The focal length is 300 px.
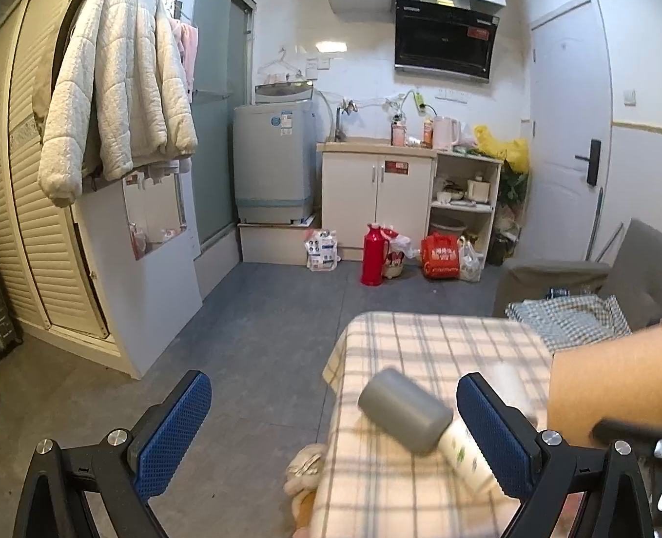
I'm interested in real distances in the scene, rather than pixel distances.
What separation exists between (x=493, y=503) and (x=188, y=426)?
0.338m

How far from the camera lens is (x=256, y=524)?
555mm

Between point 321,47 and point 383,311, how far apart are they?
196.8 centimetres

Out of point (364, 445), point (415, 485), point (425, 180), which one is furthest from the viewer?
point (425, 180)

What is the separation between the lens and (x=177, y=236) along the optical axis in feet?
4.209

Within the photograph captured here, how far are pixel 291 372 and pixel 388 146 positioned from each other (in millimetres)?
1413

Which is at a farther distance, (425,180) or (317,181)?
(317,181)

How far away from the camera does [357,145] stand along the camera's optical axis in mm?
1758

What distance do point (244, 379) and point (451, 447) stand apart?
0.949 m

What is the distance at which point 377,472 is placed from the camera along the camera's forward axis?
0.279 metres

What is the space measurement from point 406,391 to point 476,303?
1.501 metres

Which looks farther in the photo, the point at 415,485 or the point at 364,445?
the point at 364,445

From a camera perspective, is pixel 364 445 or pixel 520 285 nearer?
pixel 364 445

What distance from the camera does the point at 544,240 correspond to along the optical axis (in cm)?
162.2

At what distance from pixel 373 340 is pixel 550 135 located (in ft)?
6.496

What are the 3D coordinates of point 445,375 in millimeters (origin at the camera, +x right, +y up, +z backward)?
(177, -164, -419)

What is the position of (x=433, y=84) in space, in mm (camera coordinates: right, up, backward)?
(758, 1395, -1846)

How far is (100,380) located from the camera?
3.119ft

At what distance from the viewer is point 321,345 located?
4.157ft

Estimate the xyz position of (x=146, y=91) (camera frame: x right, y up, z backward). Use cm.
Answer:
(-56.7, 56.3, -68.0)

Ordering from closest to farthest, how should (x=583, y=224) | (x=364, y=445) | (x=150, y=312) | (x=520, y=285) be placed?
(x=364, y=445) → (x=520, y=285) → (x=150, y=312) → (x=583, y=224)

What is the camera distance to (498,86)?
1.735 metres

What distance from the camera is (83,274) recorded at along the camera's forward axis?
91.6cm
